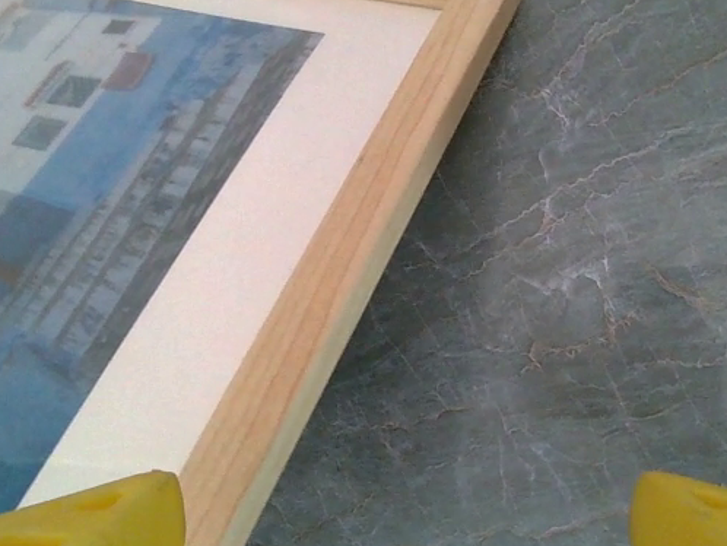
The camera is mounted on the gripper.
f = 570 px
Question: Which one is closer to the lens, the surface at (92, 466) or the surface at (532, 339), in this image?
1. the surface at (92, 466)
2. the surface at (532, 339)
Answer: 1

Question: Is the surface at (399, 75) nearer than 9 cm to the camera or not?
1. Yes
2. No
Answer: 2

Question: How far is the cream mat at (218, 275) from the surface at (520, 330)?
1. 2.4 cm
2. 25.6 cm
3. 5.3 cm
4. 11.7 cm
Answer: 4

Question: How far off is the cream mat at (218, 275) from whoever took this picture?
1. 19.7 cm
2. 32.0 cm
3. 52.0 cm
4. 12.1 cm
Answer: 1

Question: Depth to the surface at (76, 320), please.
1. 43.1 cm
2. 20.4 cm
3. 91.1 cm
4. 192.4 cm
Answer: 2

